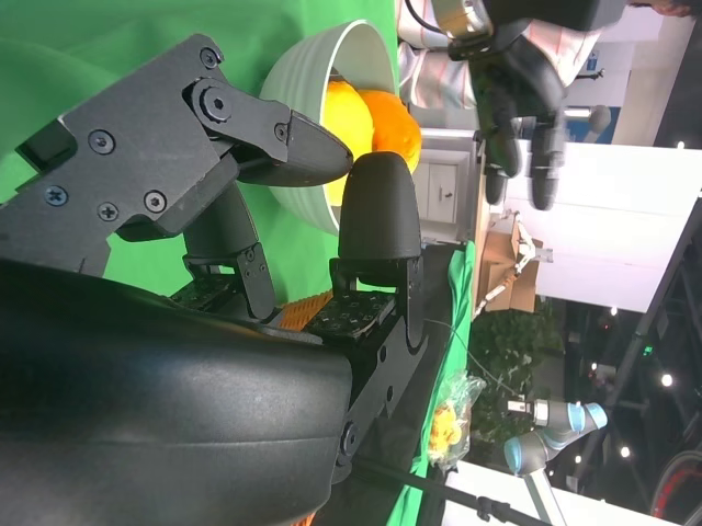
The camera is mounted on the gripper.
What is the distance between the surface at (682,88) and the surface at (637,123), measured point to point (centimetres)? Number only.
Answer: 39.5
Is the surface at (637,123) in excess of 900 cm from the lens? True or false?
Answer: false
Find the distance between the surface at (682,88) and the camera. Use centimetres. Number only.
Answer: 360.0
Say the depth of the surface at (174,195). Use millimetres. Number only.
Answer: 99
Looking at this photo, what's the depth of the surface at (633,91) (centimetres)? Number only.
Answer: 372.7
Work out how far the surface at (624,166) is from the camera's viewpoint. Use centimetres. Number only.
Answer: 196.2
